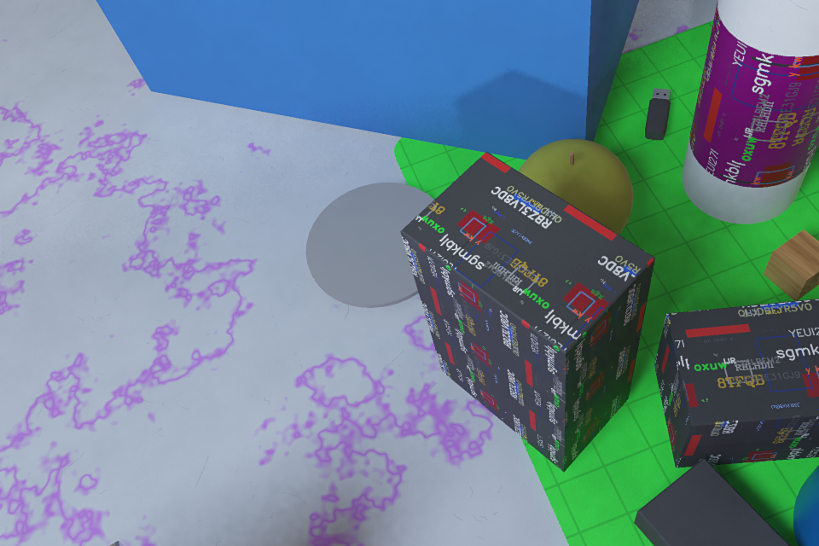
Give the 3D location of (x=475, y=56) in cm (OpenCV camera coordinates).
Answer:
(4.3, -14.1, 51.8)

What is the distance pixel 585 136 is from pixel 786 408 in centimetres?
23.0

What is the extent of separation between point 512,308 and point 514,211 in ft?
0.17

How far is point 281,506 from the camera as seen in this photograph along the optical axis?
1.593 ft

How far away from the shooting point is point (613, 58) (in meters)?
0.59

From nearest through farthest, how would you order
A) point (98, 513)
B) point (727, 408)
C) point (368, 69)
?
point (727, 408)
point (98, 513)
point (368, 69)

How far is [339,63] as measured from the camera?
573 millimetres

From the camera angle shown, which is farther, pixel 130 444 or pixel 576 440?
pixel 130 444

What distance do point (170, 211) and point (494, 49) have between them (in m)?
0.28

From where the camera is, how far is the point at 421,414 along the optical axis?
1.648 ft

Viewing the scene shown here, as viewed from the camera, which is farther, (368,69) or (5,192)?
(5,192)

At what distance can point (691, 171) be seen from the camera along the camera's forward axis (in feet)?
1.75

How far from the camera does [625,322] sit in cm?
37.4

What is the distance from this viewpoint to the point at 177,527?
489 mm

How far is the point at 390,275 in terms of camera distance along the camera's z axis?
0.55 metres

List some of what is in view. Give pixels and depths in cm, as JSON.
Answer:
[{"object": "block", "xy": [795, 265], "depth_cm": 48.3}, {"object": "plug", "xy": [658, 114], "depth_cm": 58.1}]

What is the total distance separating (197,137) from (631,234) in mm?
358

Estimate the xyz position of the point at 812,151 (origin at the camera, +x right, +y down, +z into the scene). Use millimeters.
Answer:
(246, -74, 486)
